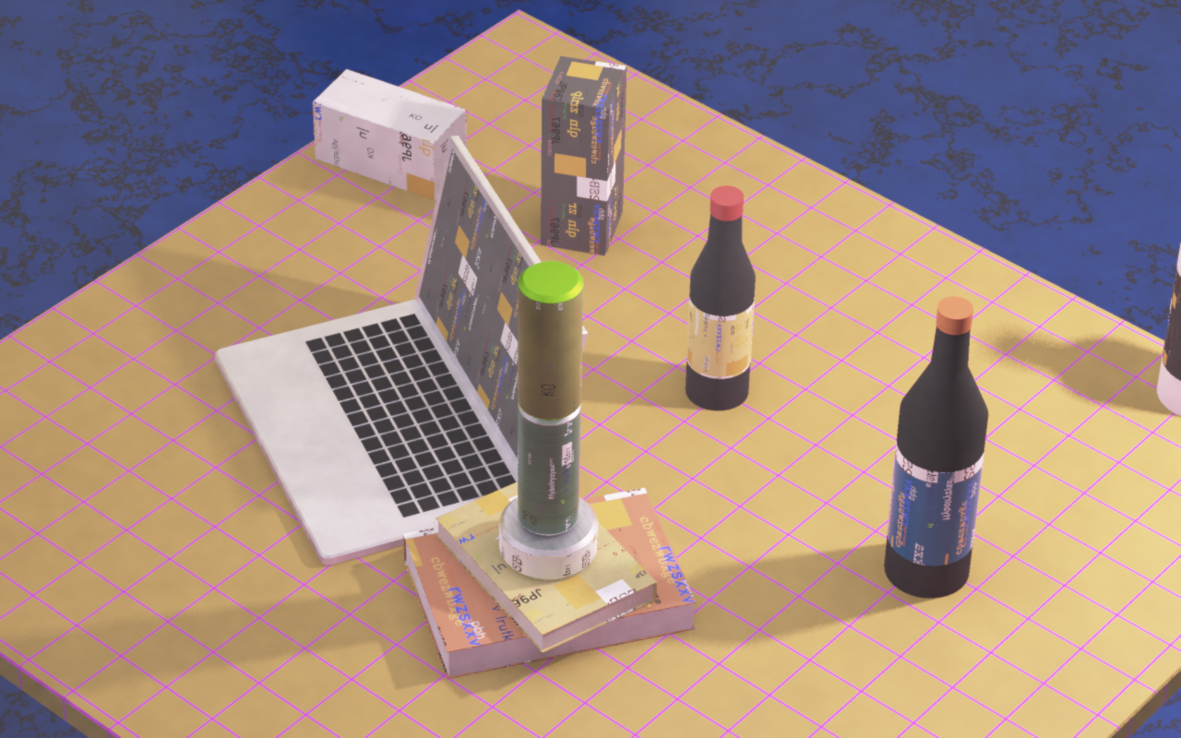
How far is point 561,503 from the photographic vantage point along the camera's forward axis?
2908 millimetres

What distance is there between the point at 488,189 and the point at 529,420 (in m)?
0.350

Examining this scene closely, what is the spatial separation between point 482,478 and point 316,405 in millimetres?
185

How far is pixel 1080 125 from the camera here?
14.956ft

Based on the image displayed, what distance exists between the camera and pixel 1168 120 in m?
4.571

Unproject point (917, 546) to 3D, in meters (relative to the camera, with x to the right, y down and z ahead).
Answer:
(0.285, 0.155, 2.977)

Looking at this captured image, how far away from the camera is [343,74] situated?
3473 millimetres

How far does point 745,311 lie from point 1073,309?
37.7 cm

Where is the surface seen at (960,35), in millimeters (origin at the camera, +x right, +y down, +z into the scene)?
(509, -459, 4713)

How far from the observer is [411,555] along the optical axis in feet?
9.836

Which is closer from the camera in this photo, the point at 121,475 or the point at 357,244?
the point at 121,475

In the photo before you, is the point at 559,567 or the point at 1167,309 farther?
the point at 1167,309

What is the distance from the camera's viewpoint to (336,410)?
317.3 centimetres

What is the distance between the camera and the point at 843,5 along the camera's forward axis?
187.52 inches

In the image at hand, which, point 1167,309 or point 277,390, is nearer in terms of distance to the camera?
point 277,390

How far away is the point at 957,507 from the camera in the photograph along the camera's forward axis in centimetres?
294.7

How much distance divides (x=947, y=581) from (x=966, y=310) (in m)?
0.285

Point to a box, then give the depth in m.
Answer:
[386,132], 3.411 m
